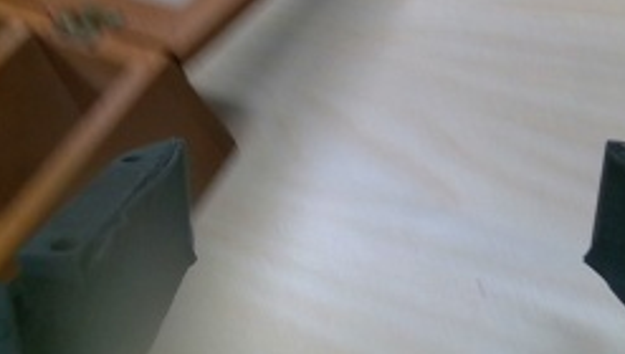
Pixel (451, 340) has a depth from the camera of 14.6 centimetres.
Straight-line distance, pixel (439, 1) to pixel (484, 59): 3.5 centimetres.
The estimated depth of pixel (439, 1) from the camera is 20.5 centimetres.
The additional distance from the camera to pixel (433, 8), beyond pixel (140, 69), is 4.4 centimetres.
The depth of pixel (484, 59) is 18.6 centimetres.
The camera is separated from pixel (396, 26) by 20.6 centimetres.
